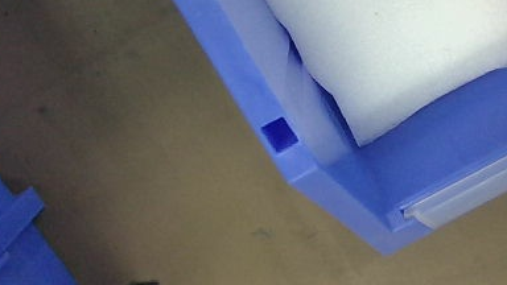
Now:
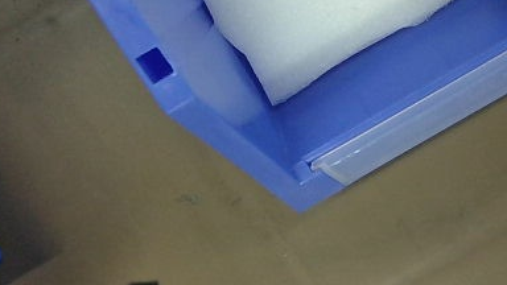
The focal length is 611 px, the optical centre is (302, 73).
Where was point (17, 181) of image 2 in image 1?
[94, 213]
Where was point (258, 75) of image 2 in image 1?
[345, 116]
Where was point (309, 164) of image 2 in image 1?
[402, 211]
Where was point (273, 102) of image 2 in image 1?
[360, 143]
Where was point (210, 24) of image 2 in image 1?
[300, 65]
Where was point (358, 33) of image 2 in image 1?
[447, 73]
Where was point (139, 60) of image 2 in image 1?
[263, 129]
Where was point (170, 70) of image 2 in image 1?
[295, 140]
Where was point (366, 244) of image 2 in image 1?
[442, 281]
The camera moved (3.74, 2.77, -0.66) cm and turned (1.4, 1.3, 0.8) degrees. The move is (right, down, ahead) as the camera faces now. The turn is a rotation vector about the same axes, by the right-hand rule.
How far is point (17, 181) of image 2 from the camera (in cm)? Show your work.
Match in image 1: (94, 213)
Lens distortion: small
Corrected for the turn = (94, 213) rotated by (-1.4, -1.3, -0.8) degrees = (79, 233)
Shift in x = 79 − 17 = 62 px
Pixels from centre = 79 − 302 = -223 px
Depth = (focal length × move right − pixels from centre × move ahead) ÷ shift = (611 × 3.74 − (-223) × (-0.66)) ÷ 62 = (2285.14 − 147.18) ÷ 62 = 2137.96 ÷ 62 = 34.5 cm
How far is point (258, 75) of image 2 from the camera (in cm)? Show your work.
Match in image 1: (345, 116)
Lens distortion: small
Corrected for the turn = (345, 116) rotated by (-1.4, -1.3, -0.8) degrees = (332, 130)
Shift in x = 332 − 258 = 74 px
Pixels from centre = 332 − 302 = 30 px
Depth = (focal length × move right − pixels from centre × move ahead) ÷ shift = (611 × 3.74 − 30 × (-0.66)) ÷ 74 = (2285.14 − (-19.8)) ÷ 74 = 2304.94 ÷ 74 = 31.1 cm
